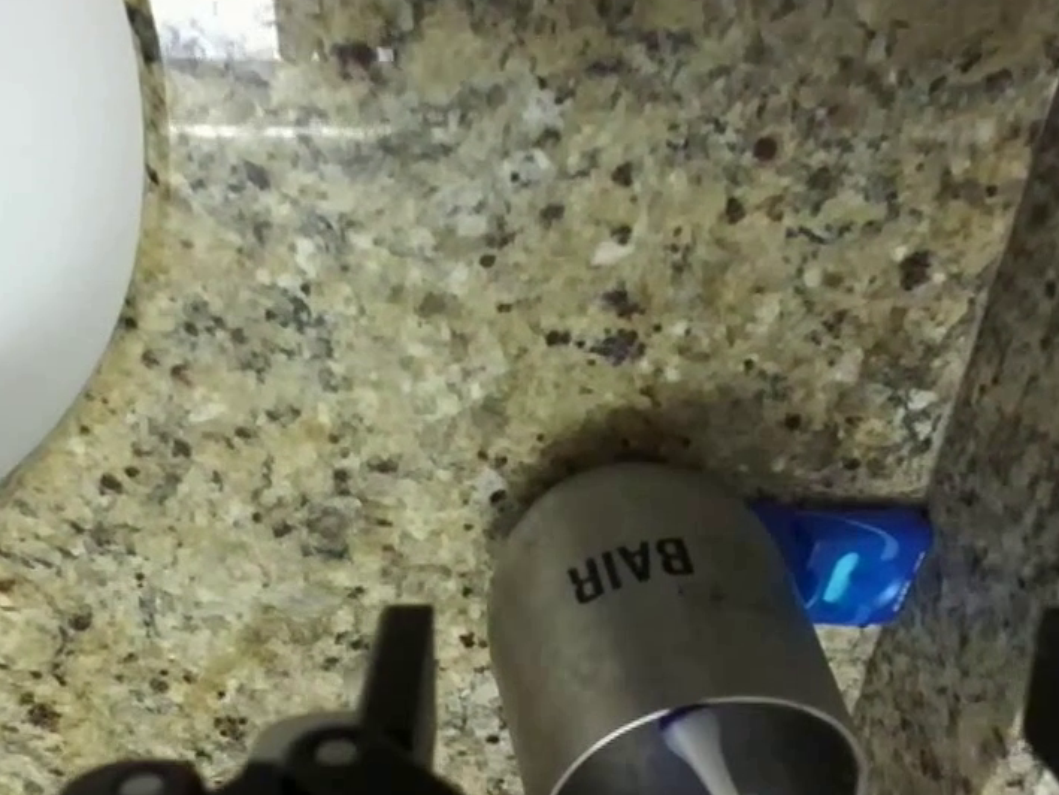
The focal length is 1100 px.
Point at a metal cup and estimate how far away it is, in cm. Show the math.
Pixel: (650, 625)
Endpoints: (506, 722), (814, 636)
Size in pixels = √((814 - 506)² + (722 - 636)²) = 320 px
Actual size ≈ 7.9 cm
Distance = focal length × actual size / size in pixels = 1100 × 7.9 / 320 = 27.2 cm
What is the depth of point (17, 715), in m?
0.359
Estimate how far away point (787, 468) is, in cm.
33.0
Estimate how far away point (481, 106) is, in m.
0.259
